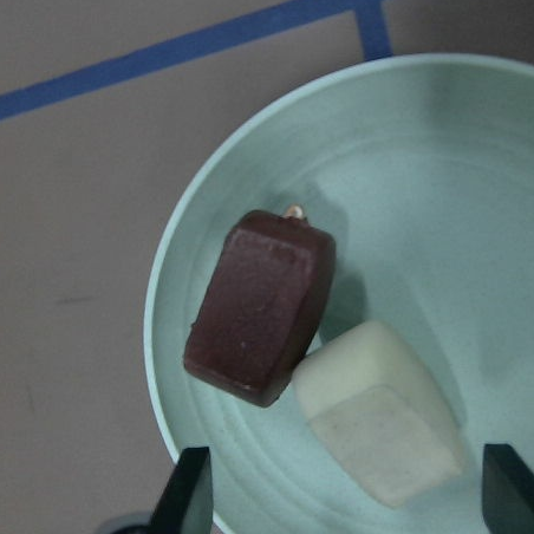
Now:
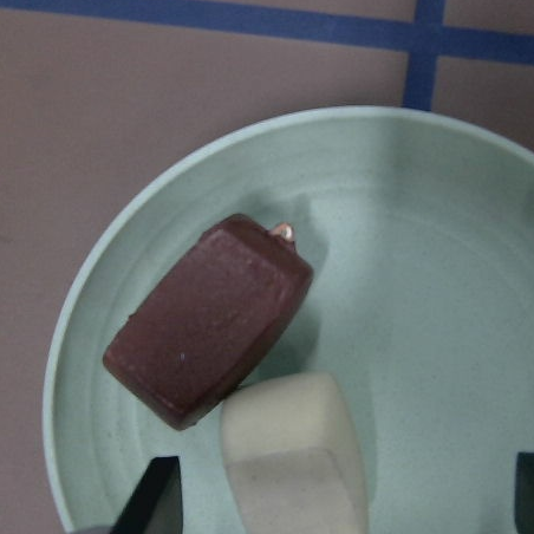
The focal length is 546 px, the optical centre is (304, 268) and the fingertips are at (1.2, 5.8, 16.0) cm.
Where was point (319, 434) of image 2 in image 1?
[374, 373]
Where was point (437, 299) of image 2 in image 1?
[461, 222]
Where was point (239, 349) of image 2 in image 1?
[286, 324]
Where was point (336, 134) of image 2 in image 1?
[310, 110]
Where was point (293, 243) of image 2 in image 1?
[305, 219]
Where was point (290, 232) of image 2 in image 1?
[299, 210]
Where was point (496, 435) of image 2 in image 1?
out of view
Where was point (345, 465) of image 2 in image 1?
[409, 394]
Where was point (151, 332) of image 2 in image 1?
[212, 333]
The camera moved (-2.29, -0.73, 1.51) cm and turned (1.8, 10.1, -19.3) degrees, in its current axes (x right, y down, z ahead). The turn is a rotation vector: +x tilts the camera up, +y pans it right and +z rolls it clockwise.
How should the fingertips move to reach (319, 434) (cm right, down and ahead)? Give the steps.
In image 1: (374, 373)
Lens distortion: small
With the camera's turn undone = (374, 373) rotated by (-1.8, -10.1, 19.3) degrees = (238, 392)
Shift in x = 238 - 319 = -81 px
Pixels from centre = 238 - 304 = -66 px
Depth = (focal length * move right - pixels from centre * move ahead) / shift = (546 * (-2.29) - (-66) * 1.51) / (-81) = (-1250.34 - (-99.66)) / (-81) = -1150.68 / (-81) = 14.2 cm
Right of the camera = (x - centre x) * depth / focal length = (319 - 304) * 14.2 / 546 = 0.4 cm
Down from the camera = (y - centre y) * depth / focal length = (434 - 268) * 14.2 / 546 = 4.3 cm
From the fingertips = (right, down, depth) - fingertips = (0.4, 4.3, 14.2) - (1.2, 5.8, 16.0) = (-0.8, -1.5, -1.8) cm
Would the fingertips close on that exact spot? maybe
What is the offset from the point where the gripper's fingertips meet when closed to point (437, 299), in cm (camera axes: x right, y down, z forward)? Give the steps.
In image 1: (461, 222)
Lens distortion: small
With the camera's turn undone = (461, 222) rotated by (-1.8, -10.1, 19.3) degrees = (366, 277)
Shift in x = 366 - 437 = -71 px
Pixels from centre = 366 - 304 = 62 px
Depth = (focal length * move right - pixels from centre * move ahead) / shift = (546 * (-2.29) - 62 * 1.51) / (-71) = (-1250.34 - 93.62) / (-71) = -1343.96 / (-71) = 18.9 cm
Right of the camera = (x - centre x) * depth / focal length = (437 - 304) * 18.9 / 546 = 4.6 cm
Down from the camera = (y - centre y) * depth / focal length = (299 - 268) * 18.9 / 546 = 1.1 cm
From the fingertips = (right, down, depth) - fingertips = (4.6, 1.1, 18.9) - (1.2, 5.8, 16.0) = (3.4, -4.7, 2.9) cm
Would the fingertips close on that exact spot? no
